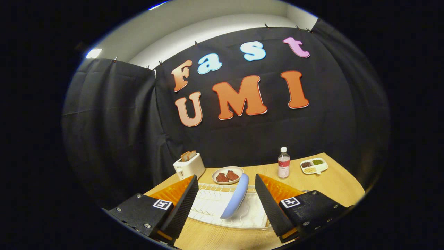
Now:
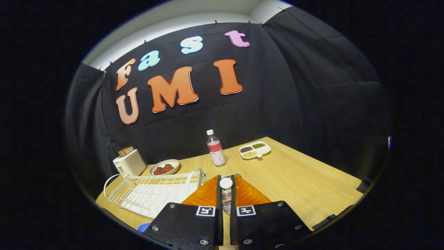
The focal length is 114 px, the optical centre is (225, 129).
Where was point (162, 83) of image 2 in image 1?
[230, 90]
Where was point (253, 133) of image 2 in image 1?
[311, 148]
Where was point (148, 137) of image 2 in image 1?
[211, 142]
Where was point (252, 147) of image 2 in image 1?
[311, 163]
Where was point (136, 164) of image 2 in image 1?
[197, 167]
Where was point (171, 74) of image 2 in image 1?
[239, 82]
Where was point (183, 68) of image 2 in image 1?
[251, 76]
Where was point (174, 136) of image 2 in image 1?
[240, 144]
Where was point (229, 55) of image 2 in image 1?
[294, 66]
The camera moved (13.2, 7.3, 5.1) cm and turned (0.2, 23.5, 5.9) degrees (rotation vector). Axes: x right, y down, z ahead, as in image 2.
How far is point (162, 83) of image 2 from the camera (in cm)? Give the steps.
Match in image 1: (230, 90)
Lens distortion: too large to triangulate
Depth by eye: about 64.0 cm
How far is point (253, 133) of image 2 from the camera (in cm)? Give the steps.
Match in image 1: (311, 148)
Lens distortion: too large to triangulate
Depth by eye: about 77.3 cm
